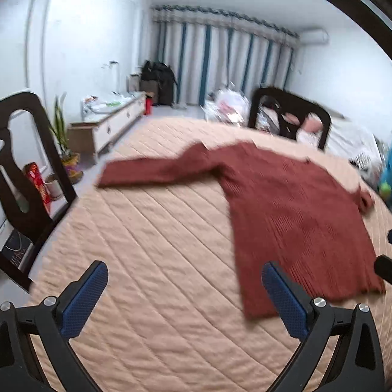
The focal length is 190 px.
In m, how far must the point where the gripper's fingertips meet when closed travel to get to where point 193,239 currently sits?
0.08

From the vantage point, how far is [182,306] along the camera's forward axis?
0.480ft

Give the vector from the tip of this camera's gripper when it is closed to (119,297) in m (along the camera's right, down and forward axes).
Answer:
(-0.061, 0.050, 0.013)

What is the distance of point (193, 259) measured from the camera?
0.613 feet

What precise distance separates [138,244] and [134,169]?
0.460 ft

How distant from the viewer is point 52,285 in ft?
0.42

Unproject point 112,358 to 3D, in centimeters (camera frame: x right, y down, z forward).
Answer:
(-6.6, 13.1, 9.5)

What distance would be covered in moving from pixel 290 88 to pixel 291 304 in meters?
4.63

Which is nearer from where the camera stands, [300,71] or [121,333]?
[121,333]

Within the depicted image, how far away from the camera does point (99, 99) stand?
69.57 inches

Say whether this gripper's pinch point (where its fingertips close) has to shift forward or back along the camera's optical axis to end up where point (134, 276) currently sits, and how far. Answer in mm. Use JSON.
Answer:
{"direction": "forward", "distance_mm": 33}

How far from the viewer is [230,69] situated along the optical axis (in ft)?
10.78

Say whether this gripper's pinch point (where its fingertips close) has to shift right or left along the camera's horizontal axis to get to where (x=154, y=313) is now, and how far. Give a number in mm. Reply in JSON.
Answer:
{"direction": "left", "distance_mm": 26}

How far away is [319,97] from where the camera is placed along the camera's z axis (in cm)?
233.2

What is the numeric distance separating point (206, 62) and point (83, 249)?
420.6 cm

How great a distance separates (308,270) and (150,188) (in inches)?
9.55

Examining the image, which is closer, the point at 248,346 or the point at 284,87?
the point at 248,346

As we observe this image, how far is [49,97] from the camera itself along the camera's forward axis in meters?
0.97

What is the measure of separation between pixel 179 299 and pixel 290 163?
1.258ft

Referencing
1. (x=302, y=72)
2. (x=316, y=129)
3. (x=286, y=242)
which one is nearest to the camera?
(x=286, y=242)

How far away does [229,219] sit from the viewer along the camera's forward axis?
24.1 centimetres

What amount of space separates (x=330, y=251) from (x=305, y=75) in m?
4.08

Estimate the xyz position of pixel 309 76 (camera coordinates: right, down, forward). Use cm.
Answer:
(224.8, -234.3, 254.8)

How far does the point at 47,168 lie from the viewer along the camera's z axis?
1146 mm

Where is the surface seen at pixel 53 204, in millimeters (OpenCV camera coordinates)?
(-1088, 49, 1119)

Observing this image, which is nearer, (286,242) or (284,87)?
(286,242)

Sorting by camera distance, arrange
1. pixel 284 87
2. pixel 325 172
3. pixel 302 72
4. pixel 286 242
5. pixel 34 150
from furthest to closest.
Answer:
pixel 284 87
pixel 302 72
pixel 34 150
pixel 325 172
pixel 286 242
